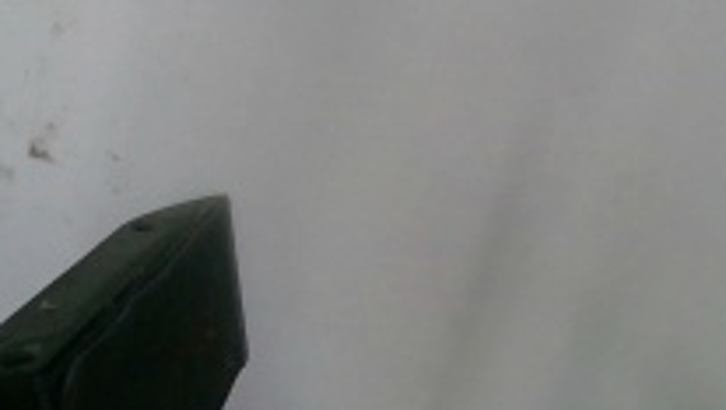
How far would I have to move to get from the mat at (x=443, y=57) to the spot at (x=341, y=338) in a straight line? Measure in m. 0.097 metres
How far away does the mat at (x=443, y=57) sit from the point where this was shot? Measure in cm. 23.0 centimetres
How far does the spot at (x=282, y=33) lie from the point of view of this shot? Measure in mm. 238 millimetres
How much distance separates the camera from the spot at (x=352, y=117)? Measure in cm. 23.9 centimetres
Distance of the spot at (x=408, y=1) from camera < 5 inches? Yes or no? No
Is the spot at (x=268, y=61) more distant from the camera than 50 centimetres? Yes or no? No
